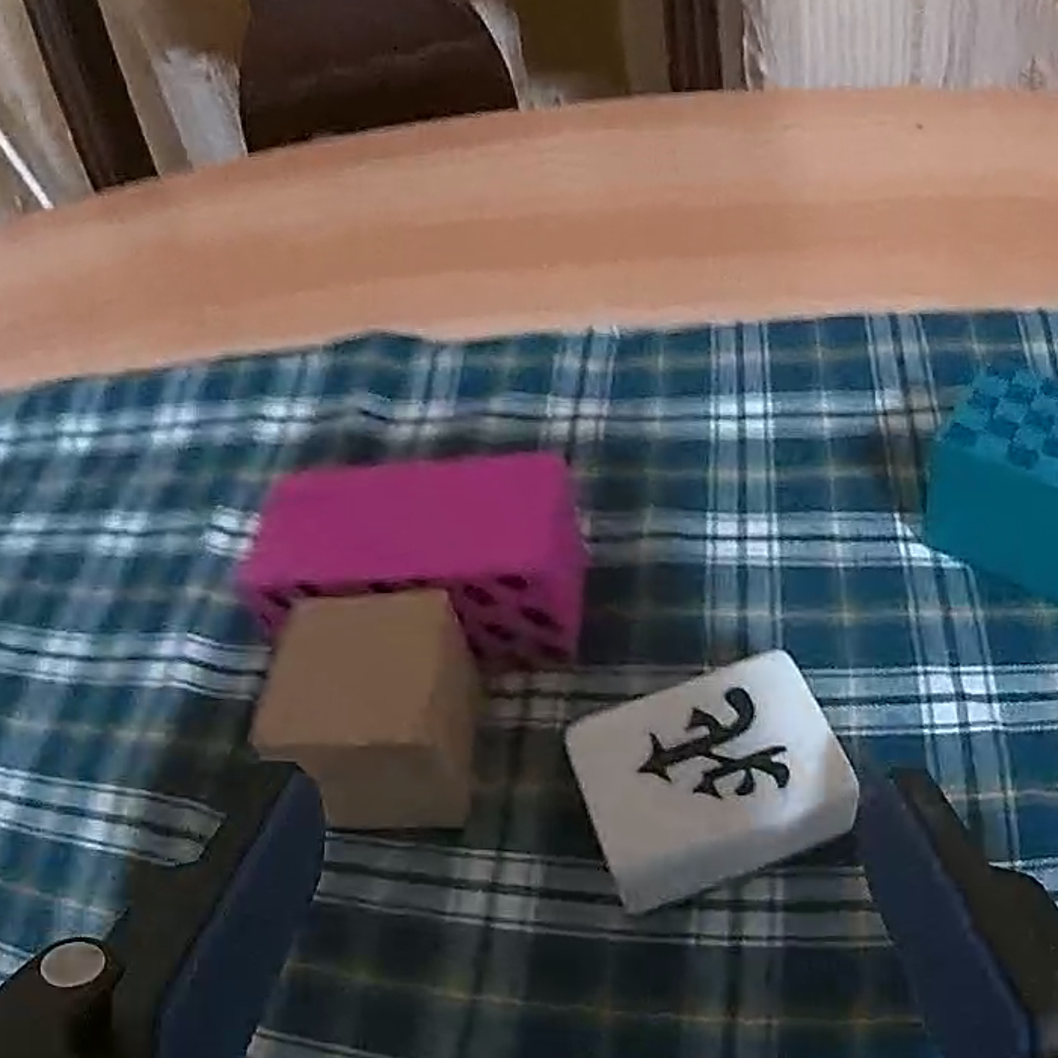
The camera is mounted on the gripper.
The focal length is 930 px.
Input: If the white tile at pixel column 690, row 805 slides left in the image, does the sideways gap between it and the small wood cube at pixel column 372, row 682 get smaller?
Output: yes
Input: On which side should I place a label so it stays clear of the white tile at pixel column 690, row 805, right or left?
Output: left
